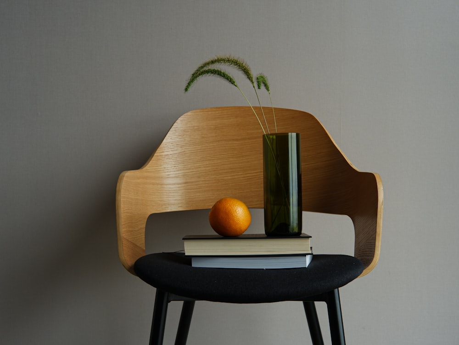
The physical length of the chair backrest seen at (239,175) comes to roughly 60.5 cm.
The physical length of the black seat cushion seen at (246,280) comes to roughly 37.9 cm.
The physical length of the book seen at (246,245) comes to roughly 23.6 cm.
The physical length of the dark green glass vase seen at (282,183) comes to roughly 20.6 cm.
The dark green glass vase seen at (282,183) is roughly 7.4 cm across.
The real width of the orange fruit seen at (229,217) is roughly 8.3 cm.
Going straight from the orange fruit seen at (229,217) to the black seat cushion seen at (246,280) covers 15.9 cm.
